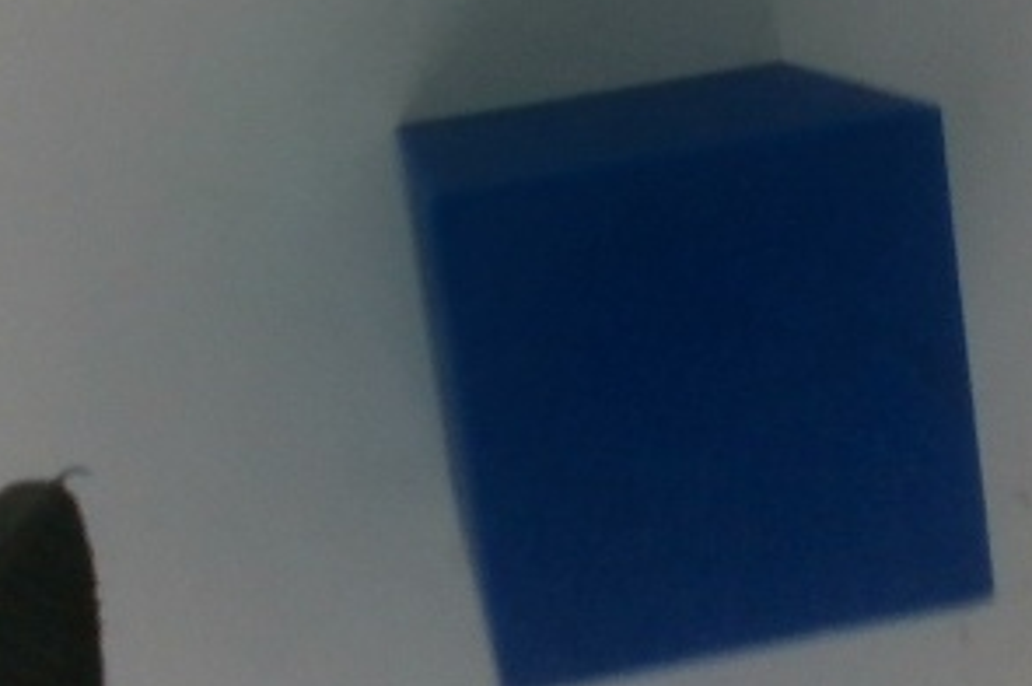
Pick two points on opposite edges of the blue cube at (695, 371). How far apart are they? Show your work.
Real size: about 5.1 cm
Edge pixels: (447, 413), (964, 327)
Size in pixels = sqrt((964 - 447)^2 + (413 - 327)^2) = 524 px
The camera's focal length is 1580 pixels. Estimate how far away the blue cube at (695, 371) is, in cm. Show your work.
Distance = focal length * real size / size in pixels = 1580 * 5.1 / 524 = 15.4 cm
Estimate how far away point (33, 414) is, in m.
0.193
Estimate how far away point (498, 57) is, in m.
0.191
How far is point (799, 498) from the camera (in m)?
0.152
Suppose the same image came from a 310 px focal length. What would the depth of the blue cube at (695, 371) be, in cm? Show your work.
Distance = focal length * real size / size in pixels = 310 * 5.1 / 524 = 3.0 cm
